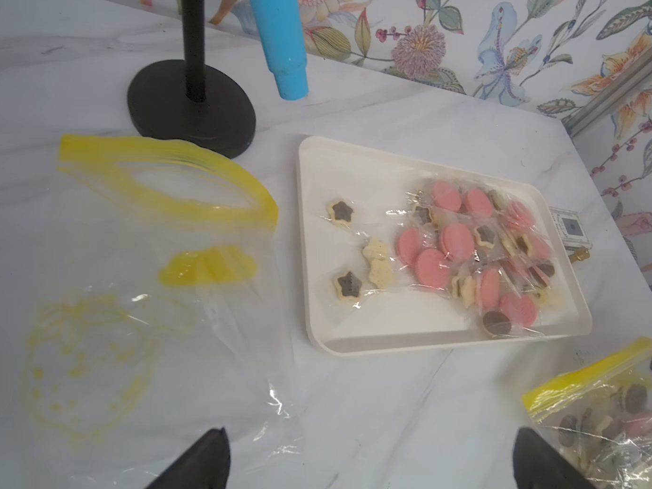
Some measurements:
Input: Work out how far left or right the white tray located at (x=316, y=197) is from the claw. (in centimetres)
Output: 5.9 cm left.
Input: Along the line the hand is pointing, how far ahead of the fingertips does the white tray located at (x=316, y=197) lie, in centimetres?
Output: Around 26.7 cm.
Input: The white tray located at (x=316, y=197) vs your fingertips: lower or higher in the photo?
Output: Higher.
